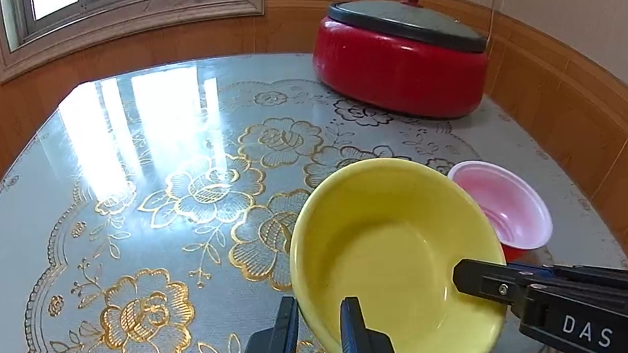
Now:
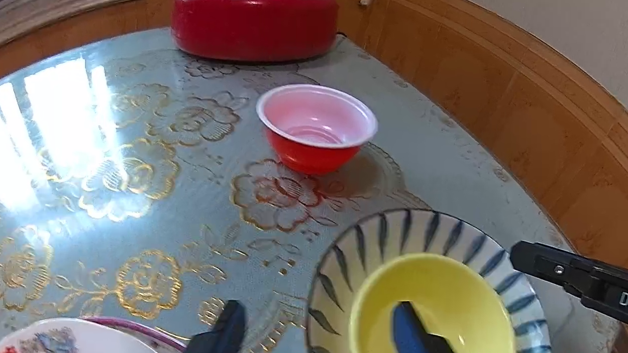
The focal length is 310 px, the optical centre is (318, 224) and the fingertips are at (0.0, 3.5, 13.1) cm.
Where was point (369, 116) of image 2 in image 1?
[543, 211]
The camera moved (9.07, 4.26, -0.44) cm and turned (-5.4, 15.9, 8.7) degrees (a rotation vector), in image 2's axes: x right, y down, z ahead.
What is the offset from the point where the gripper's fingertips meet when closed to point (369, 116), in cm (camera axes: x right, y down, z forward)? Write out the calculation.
Same point in image 1: (543, 211)
Lens distortion: too large to triangulate
Depth by eye ≈ 30.1 cm
Right of the camera ≈ 5.2 cm
Down from the camera ≈ -11.2 cm
From the fingertips = (right, down, depth) - fingertips = (5.2, -11.2, 30.1) - (0.0, 3.5, 13.1) = (5.2, -14.7, 17.0) cm
Between the fingers? no
